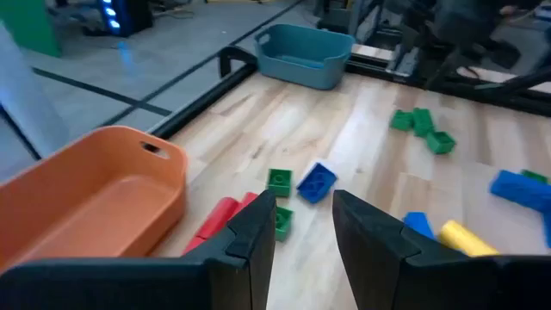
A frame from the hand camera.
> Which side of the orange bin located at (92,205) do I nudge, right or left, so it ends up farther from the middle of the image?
Right.
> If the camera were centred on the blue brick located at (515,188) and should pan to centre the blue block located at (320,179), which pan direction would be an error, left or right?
Right.
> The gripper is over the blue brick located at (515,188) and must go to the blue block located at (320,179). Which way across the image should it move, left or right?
Left.
